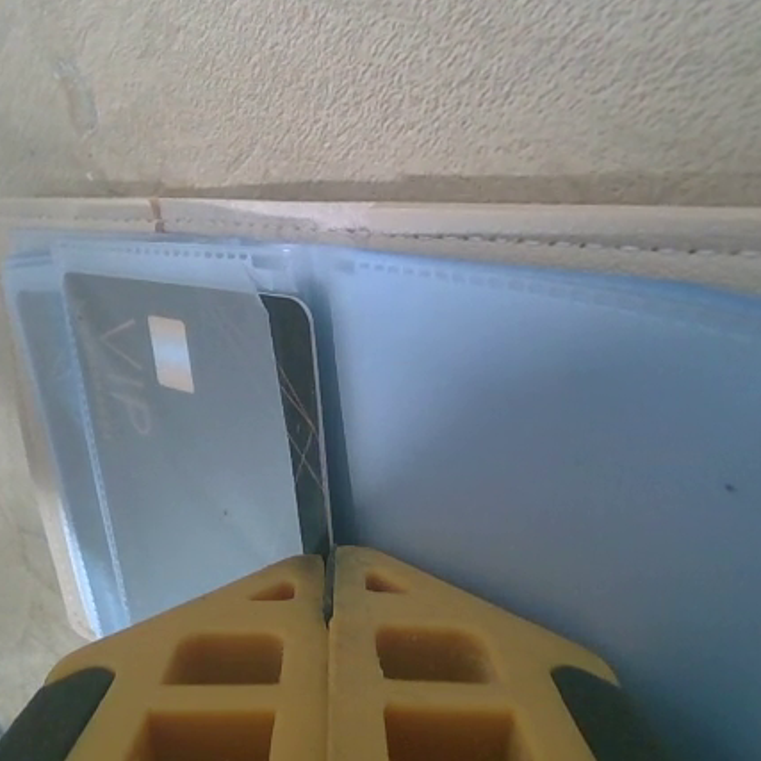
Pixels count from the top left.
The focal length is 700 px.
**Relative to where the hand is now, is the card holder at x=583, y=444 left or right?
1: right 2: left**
1

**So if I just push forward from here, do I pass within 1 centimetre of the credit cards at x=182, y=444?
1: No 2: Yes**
1

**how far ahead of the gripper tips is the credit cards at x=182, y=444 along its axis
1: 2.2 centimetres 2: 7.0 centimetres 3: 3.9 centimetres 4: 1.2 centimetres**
1

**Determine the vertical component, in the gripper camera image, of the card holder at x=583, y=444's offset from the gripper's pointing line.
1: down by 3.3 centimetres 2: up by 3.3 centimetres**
2

